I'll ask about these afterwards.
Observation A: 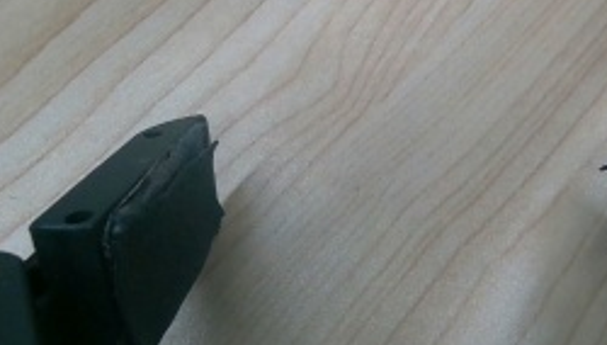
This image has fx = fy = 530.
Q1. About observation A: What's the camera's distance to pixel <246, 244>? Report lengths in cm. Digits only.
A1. 10.2

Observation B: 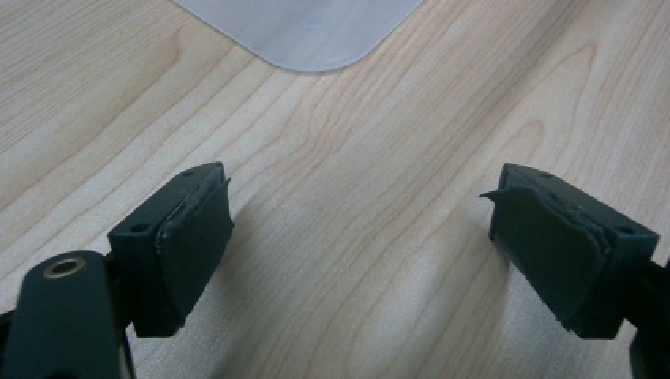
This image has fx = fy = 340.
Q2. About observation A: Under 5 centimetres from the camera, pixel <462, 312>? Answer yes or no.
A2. No.

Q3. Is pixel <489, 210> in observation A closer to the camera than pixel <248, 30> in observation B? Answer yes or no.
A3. Yes.

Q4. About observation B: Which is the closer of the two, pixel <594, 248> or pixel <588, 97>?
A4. pixel <594, 248>

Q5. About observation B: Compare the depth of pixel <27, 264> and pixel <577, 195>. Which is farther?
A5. pixel <27, 264>

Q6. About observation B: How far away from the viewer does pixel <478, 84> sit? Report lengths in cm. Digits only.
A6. 12.5

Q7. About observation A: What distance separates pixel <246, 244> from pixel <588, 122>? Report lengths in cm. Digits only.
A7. 7.4

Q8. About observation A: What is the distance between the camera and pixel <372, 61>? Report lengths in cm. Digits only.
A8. 11.5

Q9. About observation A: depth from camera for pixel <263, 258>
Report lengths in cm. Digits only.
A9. 10.1

